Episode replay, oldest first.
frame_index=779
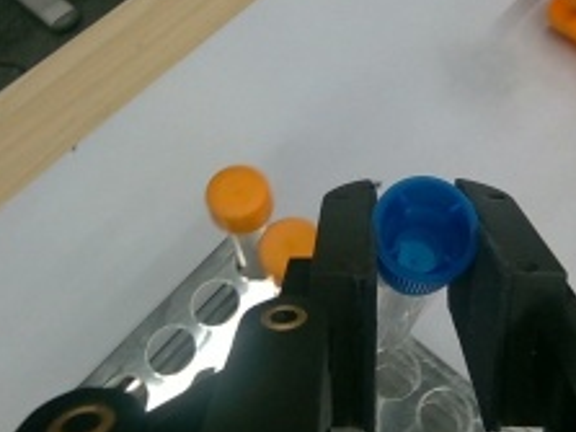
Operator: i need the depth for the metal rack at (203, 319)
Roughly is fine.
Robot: Estimated at 226 mm.
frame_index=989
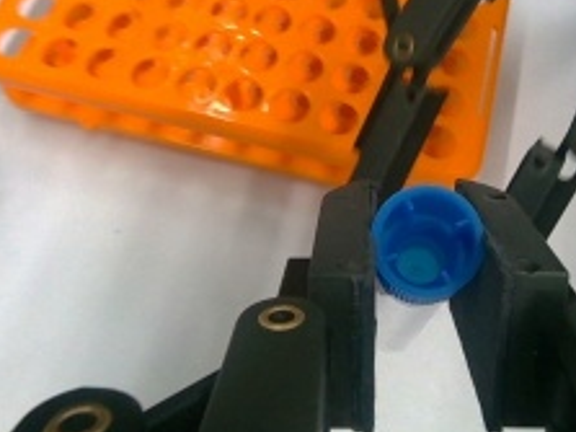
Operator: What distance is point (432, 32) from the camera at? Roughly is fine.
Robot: 129 mm or so.
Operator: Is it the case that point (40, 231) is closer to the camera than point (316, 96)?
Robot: No
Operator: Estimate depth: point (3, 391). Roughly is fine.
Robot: Close to 267 mm.
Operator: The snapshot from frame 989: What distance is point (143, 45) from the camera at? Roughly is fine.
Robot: Somewhere near 271 mm.
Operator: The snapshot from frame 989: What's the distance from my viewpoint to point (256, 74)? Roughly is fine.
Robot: Point (256, 74) sits about 261 mm away.
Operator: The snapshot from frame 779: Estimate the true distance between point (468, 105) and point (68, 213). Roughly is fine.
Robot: About 246 mm apart.
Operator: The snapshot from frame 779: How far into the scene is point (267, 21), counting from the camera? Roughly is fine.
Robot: About 384 mm from the camera.
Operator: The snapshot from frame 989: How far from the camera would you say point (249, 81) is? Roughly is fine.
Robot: 261 mm or so.
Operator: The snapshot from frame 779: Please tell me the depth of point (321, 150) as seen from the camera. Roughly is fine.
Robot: It's roughly 334 mm from the lens.
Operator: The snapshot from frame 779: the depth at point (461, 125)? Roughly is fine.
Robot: About 328 mm.
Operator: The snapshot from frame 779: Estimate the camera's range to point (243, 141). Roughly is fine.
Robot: It's about 345 mm away.
